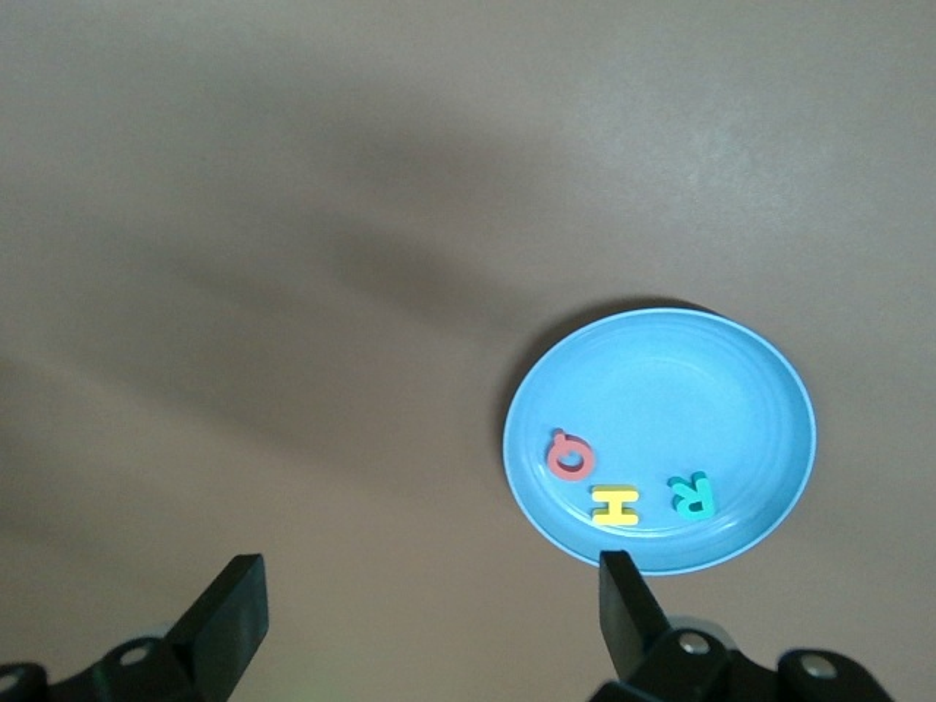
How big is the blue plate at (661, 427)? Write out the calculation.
Physical span: about 19.4 cm
Edge pixels: (505, 441), (815, 441)
Span in pixels = 815 - 505 = 310 px
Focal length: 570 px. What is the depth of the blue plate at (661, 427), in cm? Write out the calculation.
Distance = focal length * physical span / span in pixels = 570 * 19.4 / 310 = 35.7 cm
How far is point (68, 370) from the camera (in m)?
0.433
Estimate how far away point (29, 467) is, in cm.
47.1
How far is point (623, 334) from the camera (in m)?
0.358
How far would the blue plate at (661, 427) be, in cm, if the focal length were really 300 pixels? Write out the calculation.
Distance = focal length * physical span / span in pixels = 300 * 19.4 / 310 = 18.8 cm
